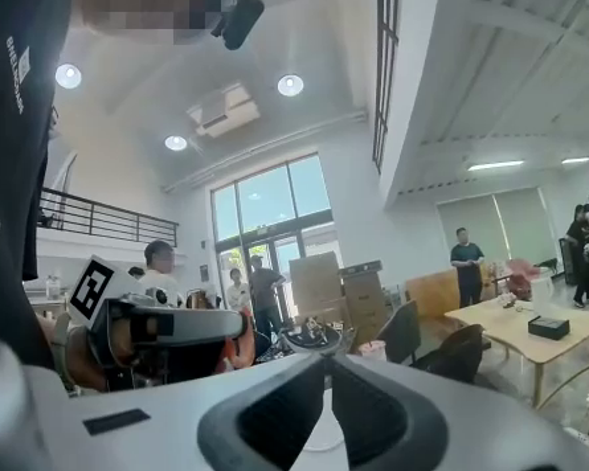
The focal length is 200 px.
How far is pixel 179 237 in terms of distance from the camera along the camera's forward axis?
6025 mm

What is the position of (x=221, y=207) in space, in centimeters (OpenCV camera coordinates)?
(-220.3, -87.2, 604.7)

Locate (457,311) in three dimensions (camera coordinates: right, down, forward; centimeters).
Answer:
(165.7, 76.3, 153.7)

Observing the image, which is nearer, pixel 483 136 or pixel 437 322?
pixel 483 136

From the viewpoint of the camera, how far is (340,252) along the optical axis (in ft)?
14.150

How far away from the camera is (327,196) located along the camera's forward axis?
4660 mm

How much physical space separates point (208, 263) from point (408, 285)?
5.105 meters

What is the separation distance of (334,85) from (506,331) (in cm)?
516.6

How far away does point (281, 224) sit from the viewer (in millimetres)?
5216

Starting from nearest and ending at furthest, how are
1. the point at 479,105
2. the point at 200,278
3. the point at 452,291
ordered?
the point at 479,105 → the point at 452,291 → the point at 200,278

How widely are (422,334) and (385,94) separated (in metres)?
3.620

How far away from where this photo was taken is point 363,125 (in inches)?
181.69

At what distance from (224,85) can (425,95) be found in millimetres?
4076

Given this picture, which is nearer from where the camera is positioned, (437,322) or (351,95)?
(437,322)

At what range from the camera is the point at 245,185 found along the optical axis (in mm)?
5857

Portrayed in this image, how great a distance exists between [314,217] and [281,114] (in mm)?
2719

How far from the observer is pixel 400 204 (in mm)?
4026

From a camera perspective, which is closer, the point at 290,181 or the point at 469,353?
the point at 469,353

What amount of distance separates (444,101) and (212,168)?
5423mm

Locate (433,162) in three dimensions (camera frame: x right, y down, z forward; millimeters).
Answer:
(2220, -1281, 2736)

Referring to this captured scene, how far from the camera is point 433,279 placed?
3.349 metres

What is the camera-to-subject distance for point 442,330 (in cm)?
232.7

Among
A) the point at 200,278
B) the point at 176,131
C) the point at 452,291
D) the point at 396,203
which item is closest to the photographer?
the point at 452,291
